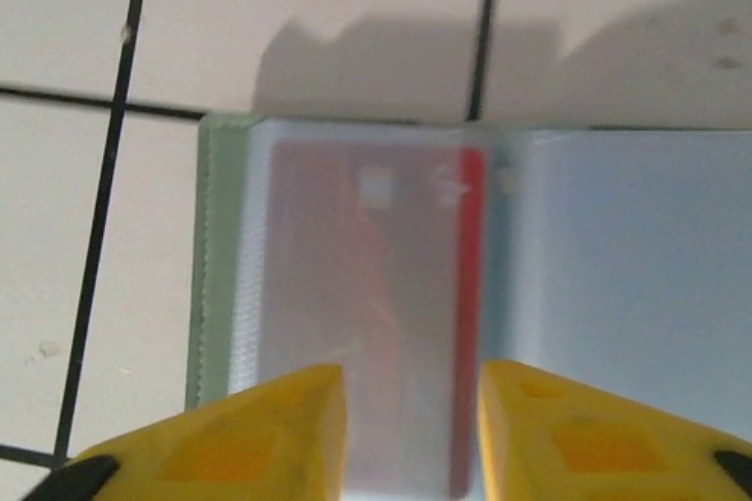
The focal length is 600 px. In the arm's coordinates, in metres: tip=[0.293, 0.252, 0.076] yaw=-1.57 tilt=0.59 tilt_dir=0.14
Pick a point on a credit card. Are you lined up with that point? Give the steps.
Credit card: pixel (366, 289)
Spot straight below the gripper: (431, 338)
Error right in the image ~ -0.016 m
Error up in the image ~ 0.013 m
Image right, in the arm's axes = (cos(yaw), sin(yaw)) = (cos(-1.57), sin(-1.57)) = (0.001, -1.000)
Image up, in the arm's axes = (-sin(yaw), cos(yaw)) = (1.000, 0.001)
Move = error right * image right + error up * image up = -0.016 * (0.001, -1.000) + 0.013 * (1.000, 0.001) = (0.013, 0.016) m
Goal = tip + move = (0.293, 0.252) + (0.013, 0.016) = (0.306, 0.268) m
Length of the move = sqrt(0.013**2 + 0.016**2) = 0.021 m
Lined up (within 0.02 m)? 0.021 >= 0.02, so no
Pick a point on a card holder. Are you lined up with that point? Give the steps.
Card holder: pixel (655, 275)
Spot straight below the gripper: (431, 338)
Error right in the image ~ 0.057 m
Error up in the image ~ 0.015 m
Image right, in the arm's axes = (cos(yaw), sin(yaw)) = (cos(-1.57), sin(-1.57)) = (0.001, -1.000)
Image up, in the arm's axes = (-sin(yaw), cos(yaw)) = (1.000, 0.001)
Move = error right * image right + error up * image up = 0.057 * (0.001, -1.000) + 0.015 * (1.000, 0.001) = (0.015, -0.057) m
Goal = tip + move = (0.293, 0.252) + (0.015, -0.057) = (0.308, 0.195) m
Length of the move = sqrt(0.015**2 + (-0.057)**2) = 0.059 m
Lined up (within 0.02 m)? 0.059 >= 0.02, so no
